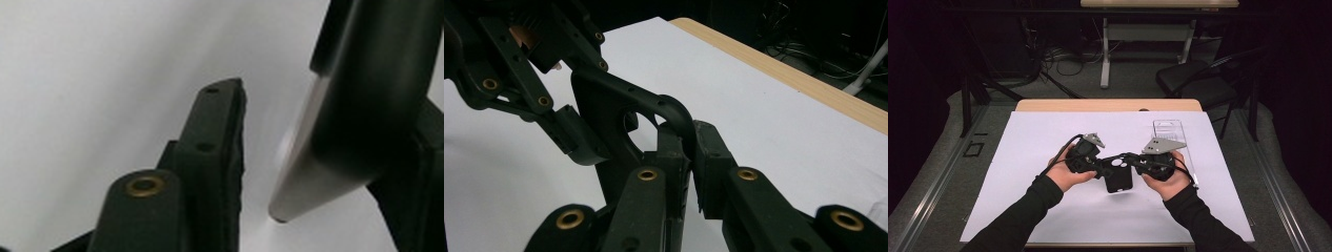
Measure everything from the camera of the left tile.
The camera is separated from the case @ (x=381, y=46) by 0.070 metres.
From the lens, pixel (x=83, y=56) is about 0.242 metres away.
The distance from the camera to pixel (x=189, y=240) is 0.078 metres.
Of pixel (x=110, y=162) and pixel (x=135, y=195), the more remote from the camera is pixel (x=110, y=162).
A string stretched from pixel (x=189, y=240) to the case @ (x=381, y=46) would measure 0.045 metres.
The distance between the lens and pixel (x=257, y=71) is 0.246 metres.
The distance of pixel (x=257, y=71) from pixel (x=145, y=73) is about 0.059 metres.
